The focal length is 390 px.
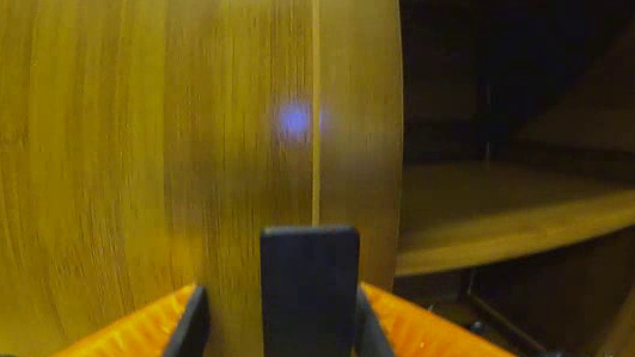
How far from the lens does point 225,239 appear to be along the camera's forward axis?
136 millimetres

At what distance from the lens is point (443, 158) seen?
1.661ft

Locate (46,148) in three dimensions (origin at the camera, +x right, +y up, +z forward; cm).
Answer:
(-10.1, 0.9, 11.6)

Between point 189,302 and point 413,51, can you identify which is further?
point 413,51

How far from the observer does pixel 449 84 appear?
1.563 feet

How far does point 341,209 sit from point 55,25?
13.4 cm

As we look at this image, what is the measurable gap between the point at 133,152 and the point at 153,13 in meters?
0.06

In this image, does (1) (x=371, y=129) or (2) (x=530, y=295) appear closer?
(1) (x=371, y=129)

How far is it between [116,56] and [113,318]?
0.12 metres

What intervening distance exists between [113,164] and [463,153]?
1.573 ft

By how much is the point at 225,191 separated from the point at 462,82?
0.44 m

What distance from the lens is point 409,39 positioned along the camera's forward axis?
44.7 cm

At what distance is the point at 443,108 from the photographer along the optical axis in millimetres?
486

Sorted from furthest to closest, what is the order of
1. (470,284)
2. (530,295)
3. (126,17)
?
(470,284) > (530,295) > (126,17)

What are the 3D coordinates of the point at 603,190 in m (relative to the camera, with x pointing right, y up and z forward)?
(0.234, -0.021, 0.249)

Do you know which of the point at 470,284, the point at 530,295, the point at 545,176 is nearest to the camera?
the point at 545,176

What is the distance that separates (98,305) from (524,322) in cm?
49.6

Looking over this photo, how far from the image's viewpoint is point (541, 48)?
1.187ft

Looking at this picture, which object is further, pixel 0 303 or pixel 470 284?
pixel 470 284

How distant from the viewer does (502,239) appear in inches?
6.83

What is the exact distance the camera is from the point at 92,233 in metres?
0.13

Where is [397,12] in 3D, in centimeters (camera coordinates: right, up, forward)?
(3.1, 6.8, 12.6)

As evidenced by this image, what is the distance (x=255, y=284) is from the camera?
142 mm
